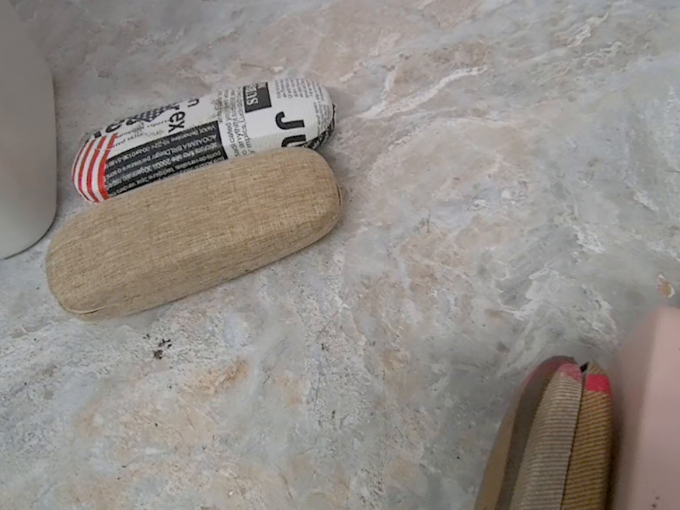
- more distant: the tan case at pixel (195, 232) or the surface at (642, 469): the tan case at pixel (195, 232)
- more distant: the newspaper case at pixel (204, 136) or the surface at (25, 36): the surface at (25, 36)
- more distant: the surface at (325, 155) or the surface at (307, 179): the surface at (325, 155)
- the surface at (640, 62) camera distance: 0.331 metres
